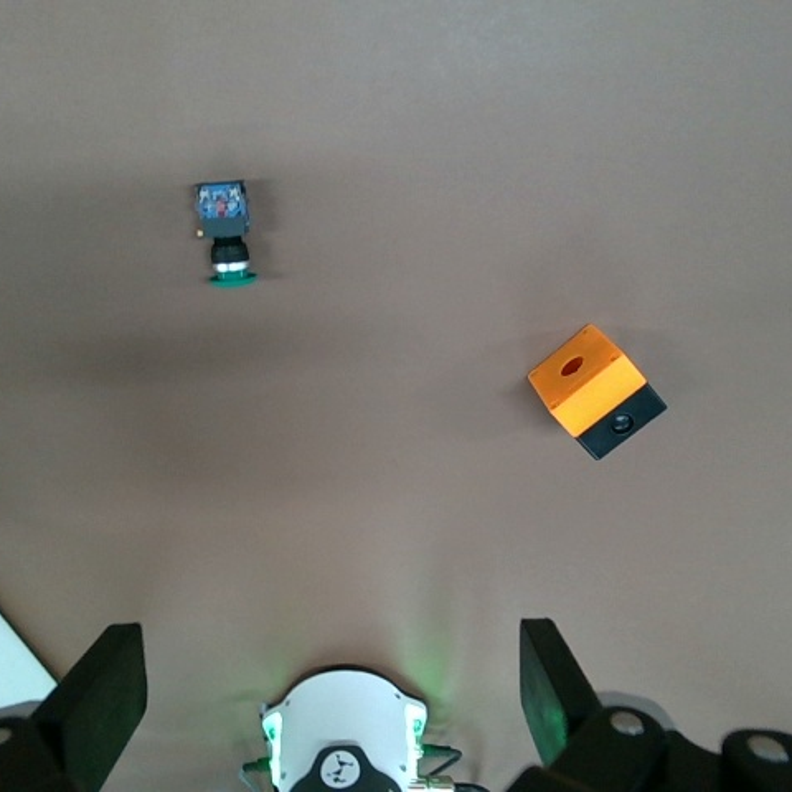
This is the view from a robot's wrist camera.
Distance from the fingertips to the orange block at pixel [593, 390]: 38.6 centimeters.
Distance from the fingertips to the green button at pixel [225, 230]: 37.8 centimeters.
